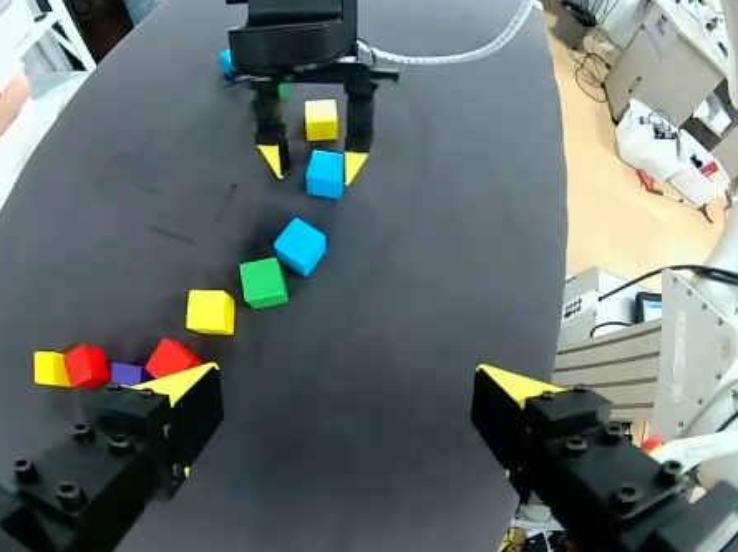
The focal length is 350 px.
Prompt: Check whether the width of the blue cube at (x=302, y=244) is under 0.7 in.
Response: No.

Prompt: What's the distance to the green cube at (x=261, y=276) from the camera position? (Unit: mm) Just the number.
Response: 257

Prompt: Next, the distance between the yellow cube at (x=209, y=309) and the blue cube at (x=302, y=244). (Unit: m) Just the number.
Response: 0.087

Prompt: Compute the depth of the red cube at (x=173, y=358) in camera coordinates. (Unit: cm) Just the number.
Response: 22.8

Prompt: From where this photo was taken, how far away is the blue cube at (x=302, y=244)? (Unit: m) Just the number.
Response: 0.267

